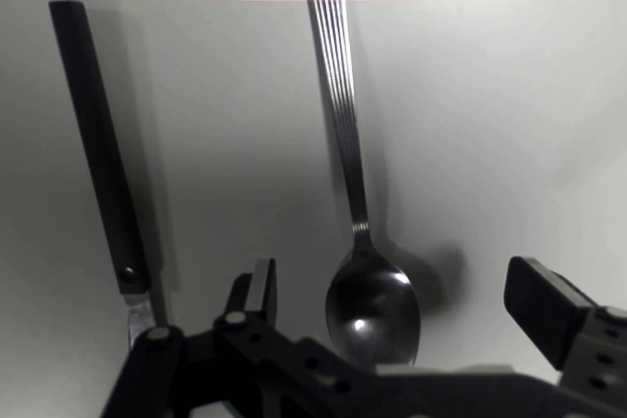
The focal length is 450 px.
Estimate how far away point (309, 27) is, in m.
0.165
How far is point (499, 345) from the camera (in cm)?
21.8
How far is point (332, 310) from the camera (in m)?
0.193
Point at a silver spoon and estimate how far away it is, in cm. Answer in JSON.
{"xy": [372, 310], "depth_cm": 18.6}
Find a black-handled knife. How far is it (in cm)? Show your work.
Location: (92, 127)
Endpoints: (91, 174), (122, 166)
Size in pixels = √((122 − 91)² + (174 − 166)²) = 32 px
Physical size ≈ 1.2 cm
Depth = focal length × physical size / size in pixels = 450 × 1.2 / 32 = 16.9 cm
